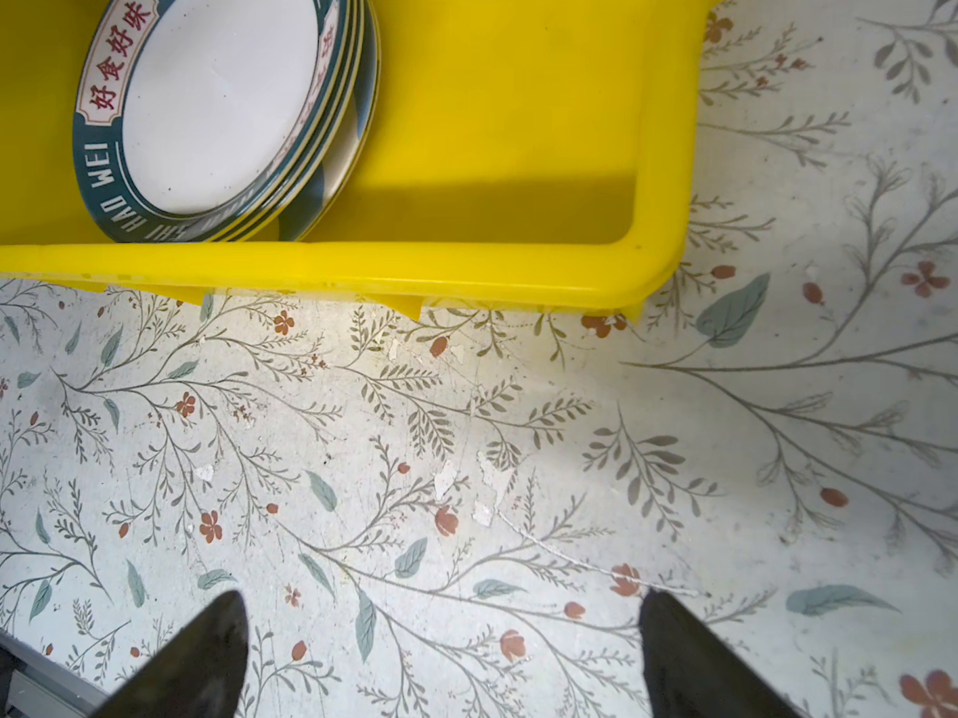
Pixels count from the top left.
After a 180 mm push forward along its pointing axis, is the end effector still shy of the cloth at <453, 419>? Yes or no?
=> no
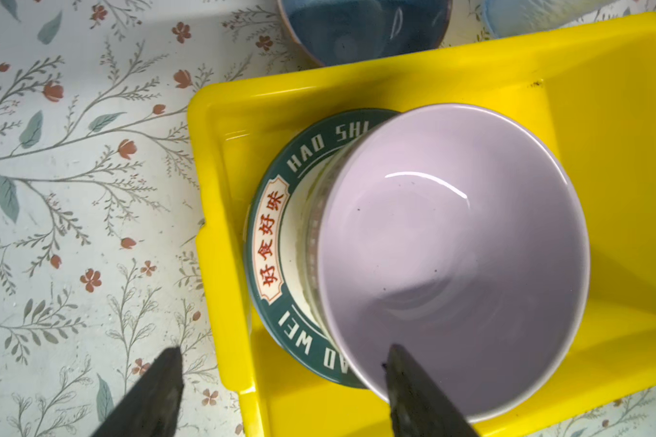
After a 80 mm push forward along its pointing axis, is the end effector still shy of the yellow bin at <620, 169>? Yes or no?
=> yes
